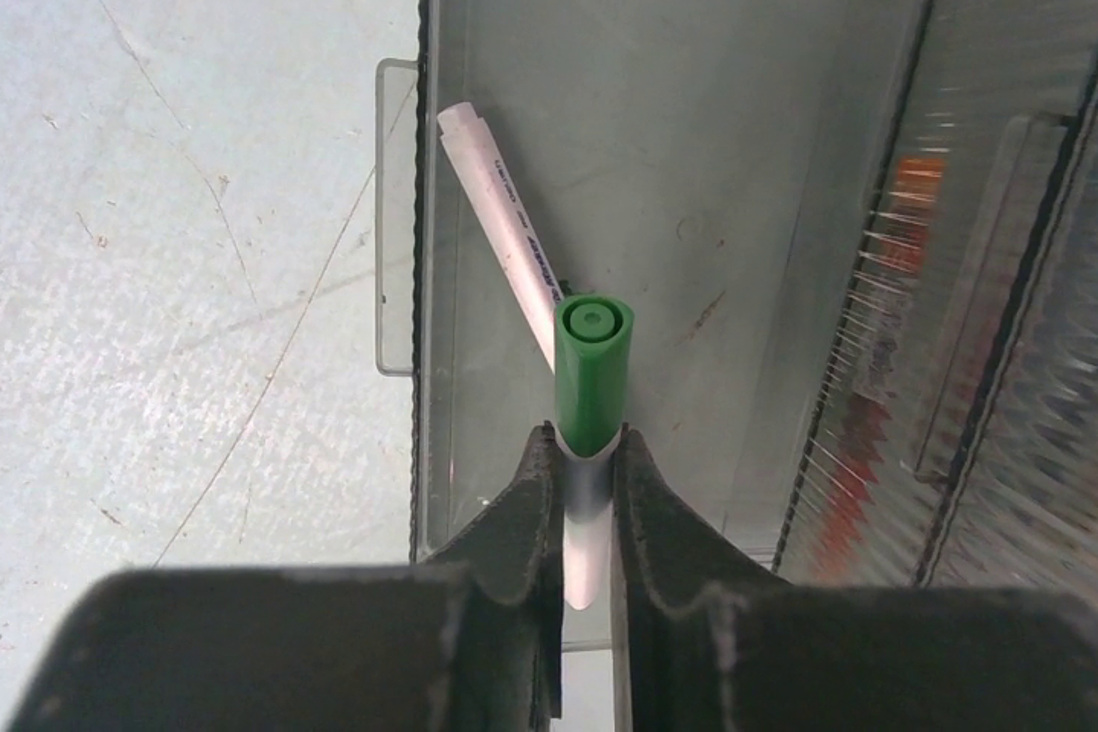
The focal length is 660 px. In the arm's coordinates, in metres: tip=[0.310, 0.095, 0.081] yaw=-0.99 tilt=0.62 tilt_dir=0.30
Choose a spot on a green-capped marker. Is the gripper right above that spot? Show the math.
Green-capped marker: pixel (590, 319)
Going straight down, the gripper lands at: (549, 354)
Gap right in the image ≈ -0.007 m (as if seen from straight overhead; perspective puts the point's pixel right of the landing spot)
Gap up in the image ≈ 0.036 m
Image right, in the arm's axes = (cos(yaw), sin(yaw)) = (cos(-0.99), sin(-0.99)) = (0.549, -0.836)
Image up, in the arm's axes = (-sin(yaw), cos(yaw)) = (0.836, 0.549)
Move = gap right · image right + gap up · image up = -0.007 · (0.549, -0.836) + 0.036 · (0.836, 0.549) = (0.026, 0.026) m
Target = tip + move = (0.310, 0.095) + (0.026, 0.026) = (0.336, 0.121) m
Length of the move = √(0.026² + 0.026²) = 0.037 m
Lined up (within 0.02 m)? 0.037 ≥ 0.02, so no
